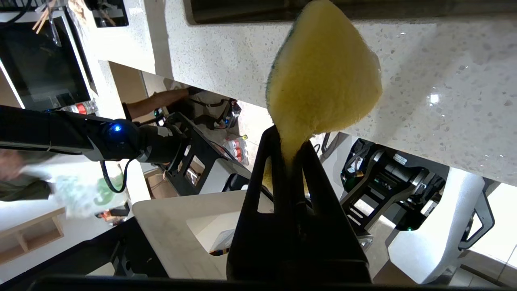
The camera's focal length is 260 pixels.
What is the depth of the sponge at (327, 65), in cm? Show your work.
True span ~ 5.2 cm
Edges: (267, 109), (364, 40)
Span in pixels = sqrt((364 - 267)**2 + (109 - 40)**2) = 119 px
Depth = focal length * true span / span in pixels = 260 * 5.2 / 119 = 11.4 cm
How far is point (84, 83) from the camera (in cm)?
120.2
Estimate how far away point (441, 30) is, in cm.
16.7
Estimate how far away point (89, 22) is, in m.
0.877
